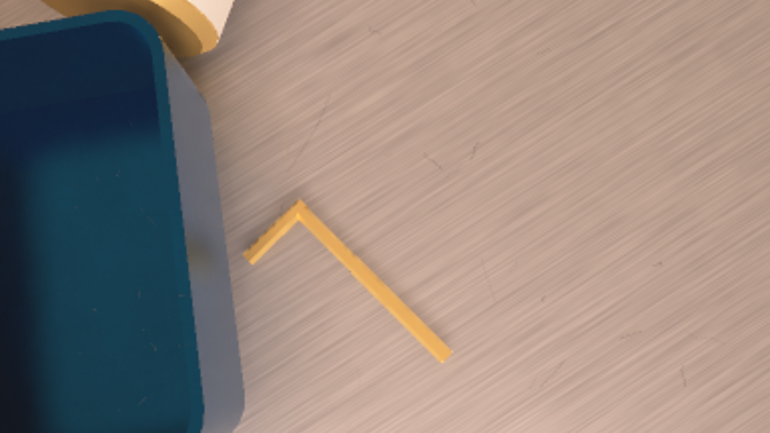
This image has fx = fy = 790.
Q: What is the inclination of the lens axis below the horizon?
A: 80 deg
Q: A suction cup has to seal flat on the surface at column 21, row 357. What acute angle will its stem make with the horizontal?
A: 90 deg
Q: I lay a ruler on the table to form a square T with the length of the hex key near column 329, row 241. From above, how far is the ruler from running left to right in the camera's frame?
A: 44 deg
